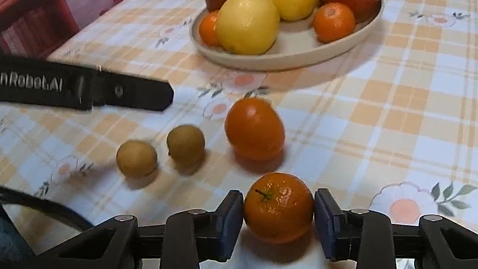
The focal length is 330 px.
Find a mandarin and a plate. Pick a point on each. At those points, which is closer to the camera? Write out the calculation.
Mandarin: at (280, 202), depth ≈ 13.1 cm
Plate: at (292, 40), depth ≈ 30.9 cm
Compare the depths: 13.1 < 30.9
Closer: mandarin
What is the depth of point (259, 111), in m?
0.199
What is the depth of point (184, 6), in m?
0.455
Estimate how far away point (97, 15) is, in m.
0.678
